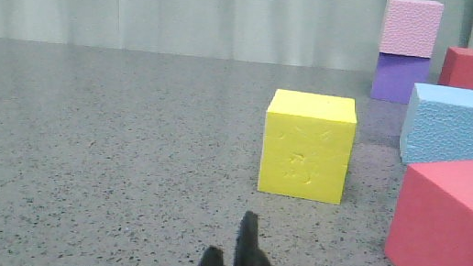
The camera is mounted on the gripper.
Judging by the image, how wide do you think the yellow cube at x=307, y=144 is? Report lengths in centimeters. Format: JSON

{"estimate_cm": 6.0}

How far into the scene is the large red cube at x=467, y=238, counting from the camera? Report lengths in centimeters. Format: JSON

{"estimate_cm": 20.7}

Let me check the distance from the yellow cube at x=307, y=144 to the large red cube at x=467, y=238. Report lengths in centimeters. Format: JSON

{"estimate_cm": 12.5}

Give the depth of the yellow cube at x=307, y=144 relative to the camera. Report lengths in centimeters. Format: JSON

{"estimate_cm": 30.5}

